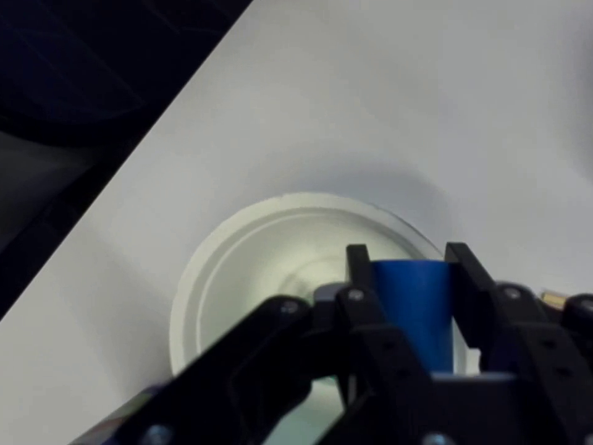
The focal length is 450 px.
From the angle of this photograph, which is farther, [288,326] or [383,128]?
[383,128]

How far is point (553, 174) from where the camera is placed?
0.794 feet

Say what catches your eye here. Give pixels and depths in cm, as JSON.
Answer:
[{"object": "blue block", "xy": [415, 303], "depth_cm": 14.7}, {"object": "white bowl", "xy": [190, 309], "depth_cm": 23.0}]

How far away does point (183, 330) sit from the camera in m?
0.231

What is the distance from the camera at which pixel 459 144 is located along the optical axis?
25.4 cm

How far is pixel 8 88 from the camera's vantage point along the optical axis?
4.420ft

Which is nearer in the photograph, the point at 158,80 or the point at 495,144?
the point at 495,144

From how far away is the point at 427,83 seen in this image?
0.256 meters

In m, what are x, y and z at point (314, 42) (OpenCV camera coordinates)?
(0.011, -0.108, 0.272)

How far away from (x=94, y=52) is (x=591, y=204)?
52.19 inches

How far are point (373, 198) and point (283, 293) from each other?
7.8cm

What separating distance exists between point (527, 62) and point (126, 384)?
0.329 meters

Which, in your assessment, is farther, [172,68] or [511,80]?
[172,68]

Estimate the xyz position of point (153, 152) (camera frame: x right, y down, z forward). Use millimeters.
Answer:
(-94, -47, 307)

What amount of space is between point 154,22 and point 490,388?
1317 mm

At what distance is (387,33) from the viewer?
0.260 meters

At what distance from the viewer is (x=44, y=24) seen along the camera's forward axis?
1.304m

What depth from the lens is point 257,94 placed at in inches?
11.19
